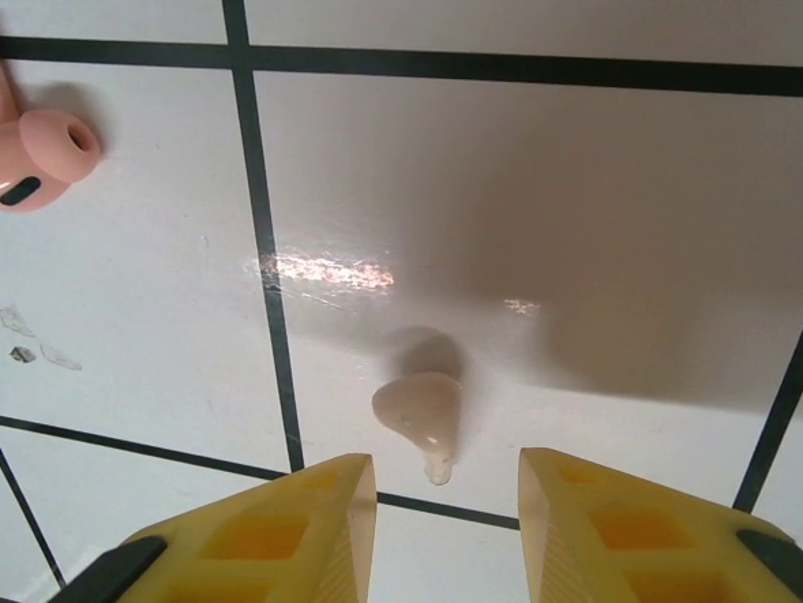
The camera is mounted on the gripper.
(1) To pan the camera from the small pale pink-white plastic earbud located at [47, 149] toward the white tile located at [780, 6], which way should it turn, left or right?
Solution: right
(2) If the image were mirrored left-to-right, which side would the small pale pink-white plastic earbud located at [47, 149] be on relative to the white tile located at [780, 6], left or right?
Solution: right
